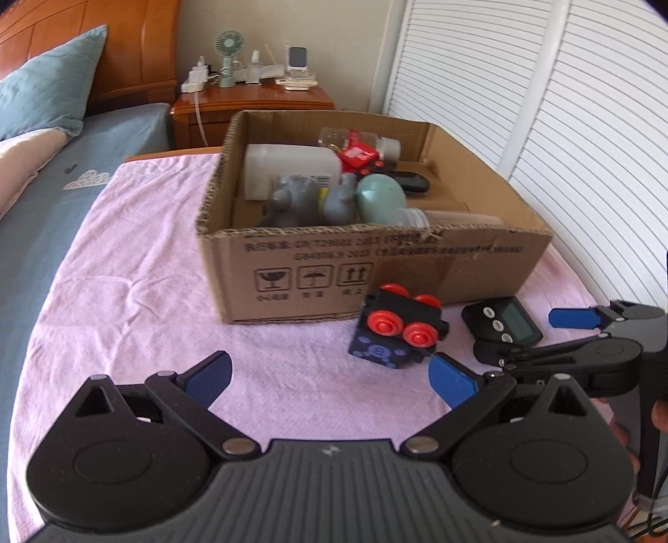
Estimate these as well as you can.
Given that the white bottle won't move, must the black timer go left or right to reach it?
left
Where the pink cloth at (125, 293) is the reference, is the cardboard box at (376, 267) right or left of it in the photo?
right
Moving the black toy train toward the white bottle: is that a move to the left or to the right in this view?
left
which way does the black toy train move in the image to get to the teal case at (380, 194), up or down?
up
If the teal case at (380, 194) marks the destination, how far should the cardboard box at (376, 267) travel left/right, up/down and forward/back as the camera sees it? Measure in inches.
right 0.4, then up 2.3, then forward 1.8
Quick check: is the black toy train narrow enough for fingers that open to 3.4 inches?
yes
Take the white bottle as the reference point: in the frame, is the cardboard box at (376, 267) up or down from it?
down
